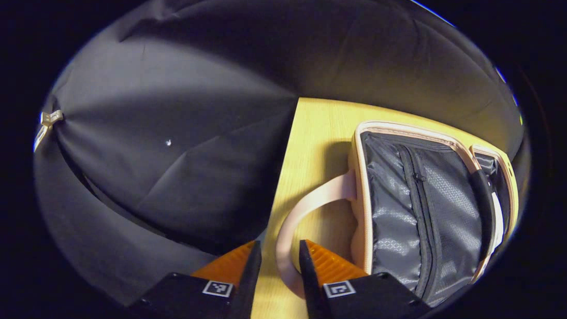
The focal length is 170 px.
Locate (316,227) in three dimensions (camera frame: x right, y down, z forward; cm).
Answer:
(3.8, 8.7, 17.4)

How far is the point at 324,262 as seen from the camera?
94mm

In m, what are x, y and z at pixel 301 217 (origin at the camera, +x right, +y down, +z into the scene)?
(0.018, 0.064, 0.156)

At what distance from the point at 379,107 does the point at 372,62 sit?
0.476ft

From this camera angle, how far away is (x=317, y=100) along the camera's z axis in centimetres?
33.6

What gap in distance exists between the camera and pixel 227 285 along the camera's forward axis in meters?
0.058

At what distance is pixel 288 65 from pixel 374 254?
0.315 metres

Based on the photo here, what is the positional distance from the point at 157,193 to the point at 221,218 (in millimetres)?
150

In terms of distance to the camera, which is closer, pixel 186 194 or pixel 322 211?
pixel 322 211

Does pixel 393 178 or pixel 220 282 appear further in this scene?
pixel 393 178

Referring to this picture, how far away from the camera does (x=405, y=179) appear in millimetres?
158

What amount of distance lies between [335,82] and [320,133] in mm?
122

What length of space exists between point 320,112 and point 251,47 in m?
0.189

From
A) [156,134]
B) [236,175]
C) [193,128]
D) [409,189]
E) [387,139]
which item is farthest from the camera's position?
[236,175]

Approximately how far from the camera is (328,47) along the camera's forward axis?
19.5cm

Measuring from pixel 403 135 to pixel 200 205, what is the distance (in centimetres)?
40.2

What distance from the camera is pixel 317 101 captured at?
335mm

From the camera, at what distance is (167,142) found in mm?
258

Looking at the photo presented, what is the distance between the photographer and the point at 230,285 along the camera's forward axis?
5.9cm

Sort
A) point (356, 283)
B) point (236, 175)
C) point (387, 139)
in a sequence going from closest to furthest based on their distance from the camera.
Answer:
point (356, 283)
point (387, 139)
point (236, 175)

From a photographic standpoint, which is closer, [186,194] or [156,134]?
[156,134]

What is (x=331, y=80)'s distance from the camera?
275 millimetres

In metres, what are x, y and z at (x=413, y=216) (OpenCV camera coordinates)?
(0.136, 0.065, 0.126)
